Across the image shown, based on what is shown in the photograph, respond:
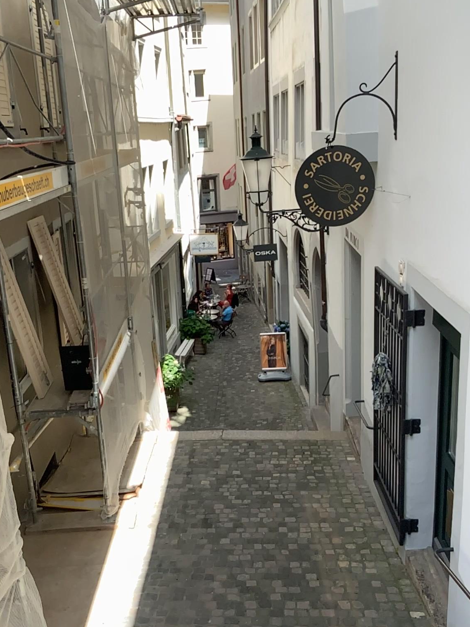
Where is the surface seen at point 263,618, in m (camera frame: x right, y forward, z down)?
(0.20, 4.61, 2.14)

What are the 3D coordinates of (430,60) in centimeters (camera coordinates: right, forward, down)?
(111, 382, -144)

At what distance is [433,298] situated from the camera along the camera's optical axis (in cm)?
424

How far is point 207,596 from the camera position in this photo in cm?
490

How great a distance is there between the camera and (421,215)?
418 cm

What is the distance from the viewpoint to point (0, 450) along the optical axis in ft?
9.96

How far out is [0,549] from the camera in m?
3.09

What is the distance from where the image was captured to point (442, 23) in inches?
141

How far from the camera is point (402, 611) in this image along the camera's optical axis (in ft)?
15.3

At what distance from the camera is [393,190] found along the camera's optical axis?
4.76 m

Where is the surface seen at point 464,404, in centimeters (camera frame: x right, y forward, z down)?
(120, 347, 47)

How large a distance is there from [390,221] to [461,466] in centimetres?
205

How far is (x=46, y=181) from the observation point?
14.1 feet
